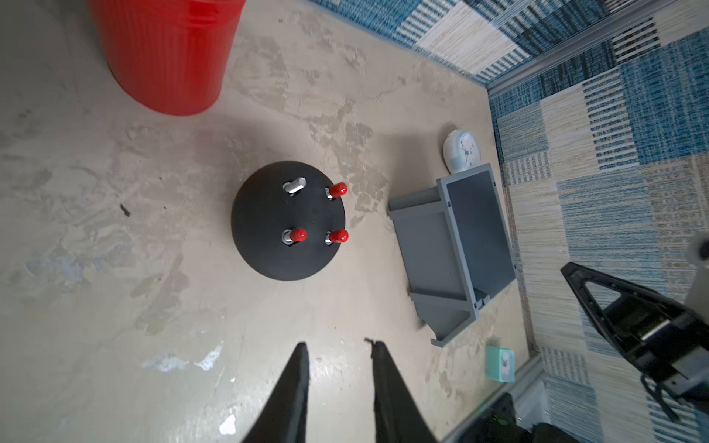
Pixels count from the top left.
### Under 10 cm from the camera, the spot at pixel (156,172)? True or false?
False

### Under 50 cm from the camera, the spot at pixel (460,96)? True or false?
False

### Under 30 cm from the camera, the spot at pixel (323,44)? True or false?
False

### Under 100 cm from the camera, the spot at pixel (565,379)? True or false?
True

